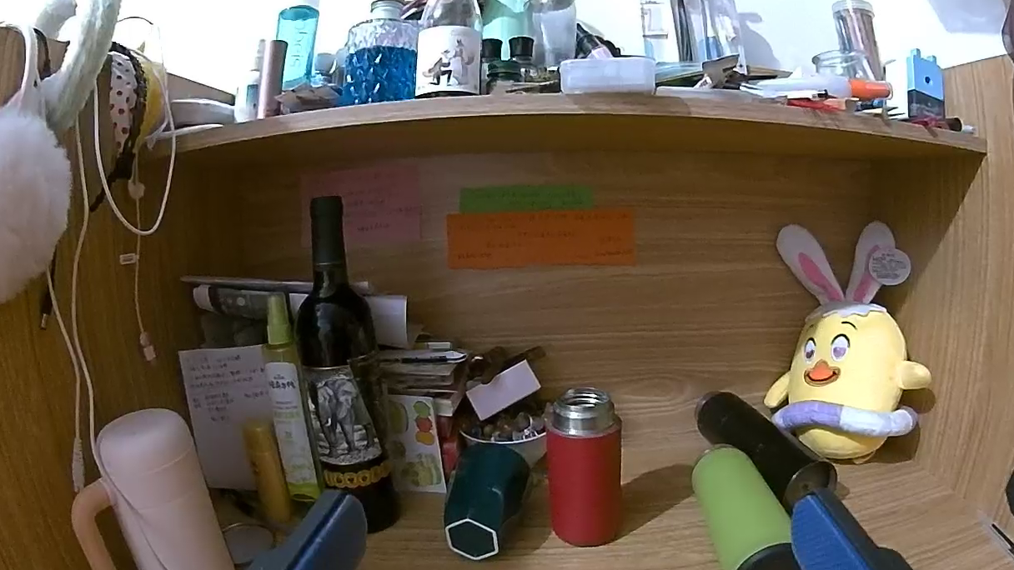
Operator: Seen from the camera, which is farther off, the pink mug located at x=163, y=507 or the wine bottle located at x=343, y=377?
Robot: wine bottle
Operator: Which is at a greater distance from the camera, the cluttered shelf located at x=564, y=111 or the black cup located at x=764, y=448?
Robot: black cup
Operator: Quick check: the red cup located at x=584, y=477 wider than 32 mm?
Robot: Yes
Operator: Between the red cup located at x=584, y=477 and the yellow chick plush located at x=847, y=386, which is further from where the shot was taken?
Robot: yellow chick plush
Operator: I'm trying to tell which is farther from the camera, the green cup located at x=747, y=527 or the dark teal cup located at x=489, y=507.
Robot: dark teal cup
